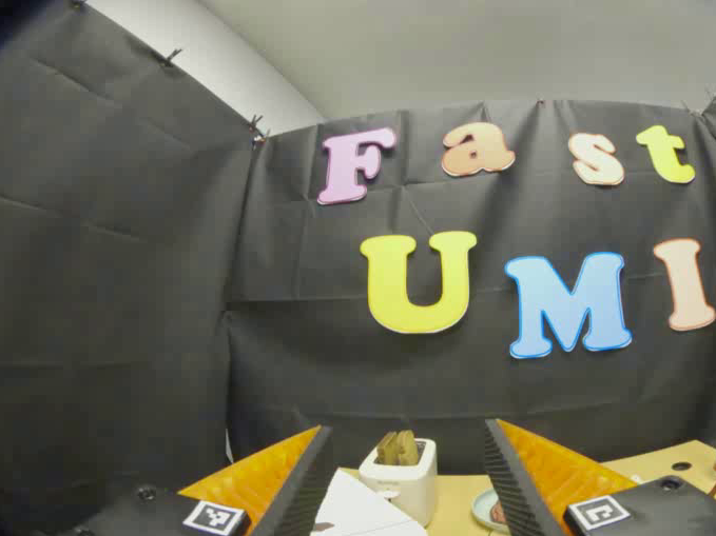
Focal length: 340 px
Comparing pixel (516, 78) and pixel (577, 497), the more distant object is pixel (516, 78).
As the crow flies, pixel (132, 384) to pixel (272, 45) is 2.91 m.
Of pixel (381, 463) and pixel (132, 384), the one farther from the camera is pixel (132, 384).
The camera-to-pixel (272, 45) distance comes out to 2.22 m.
